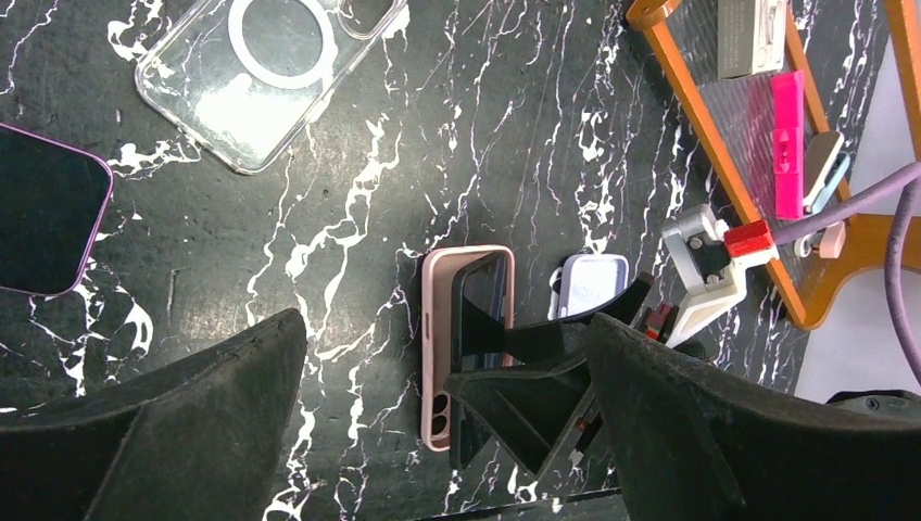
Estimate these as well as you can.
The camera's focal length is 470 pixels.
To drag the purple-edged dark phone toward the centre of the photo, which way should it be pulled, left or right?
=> right
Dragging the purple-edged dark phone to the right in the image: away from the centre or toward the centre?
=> toward the centre
